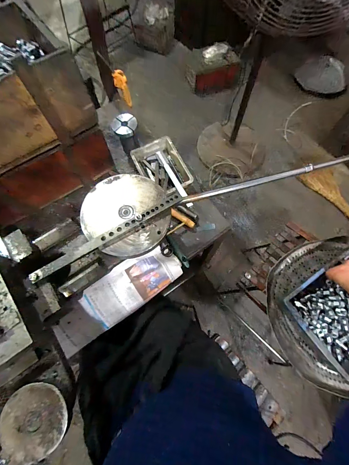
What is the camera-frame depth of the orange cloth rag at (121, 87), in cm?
77.7
